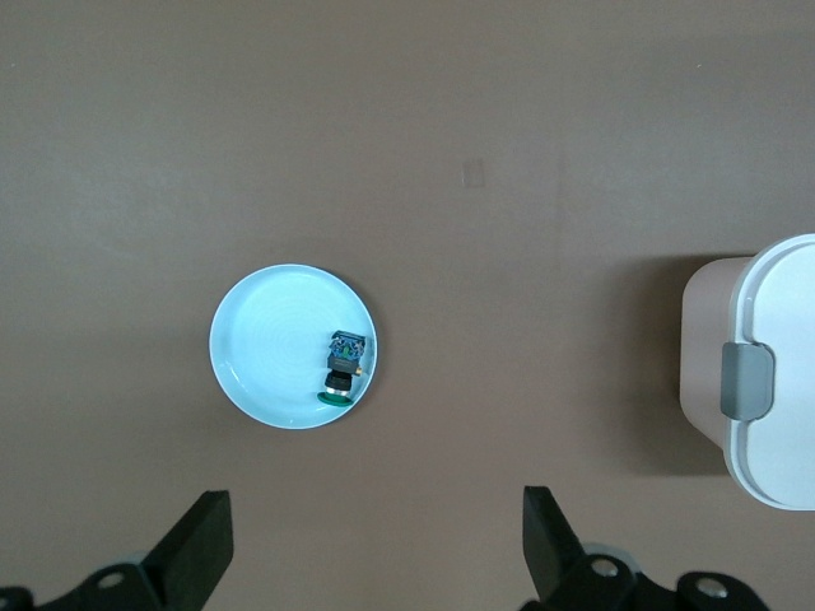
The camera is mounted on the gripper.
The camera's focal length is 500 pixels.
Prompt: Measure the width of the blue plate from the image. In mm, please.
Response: ~184 millimeters

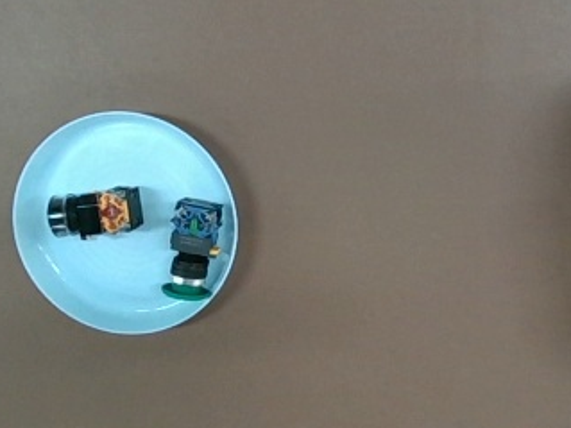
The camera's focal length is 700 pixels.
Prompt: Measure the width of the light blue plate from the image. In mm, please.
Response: ~183 millimeters

